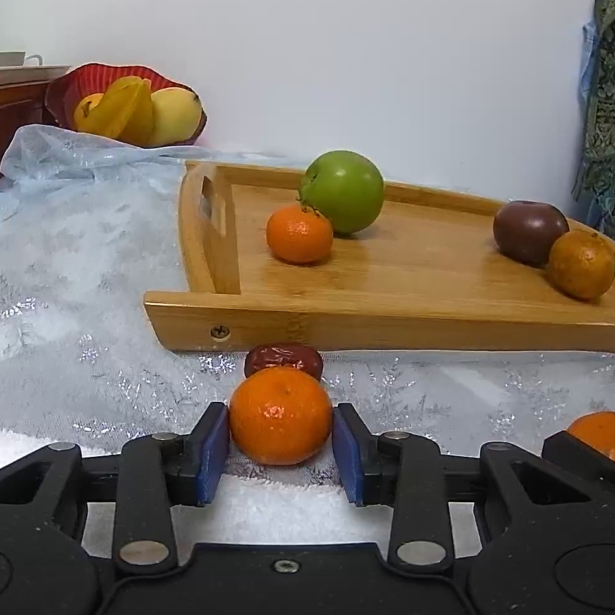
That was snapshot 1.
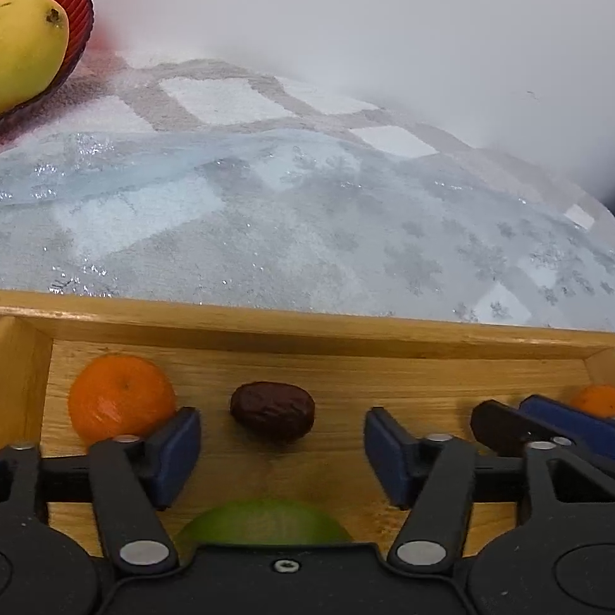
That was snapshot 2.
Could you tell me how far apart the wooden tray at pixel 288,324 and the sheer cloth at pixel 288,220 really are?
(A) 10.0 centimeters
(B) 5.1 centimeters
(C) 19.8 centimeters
A
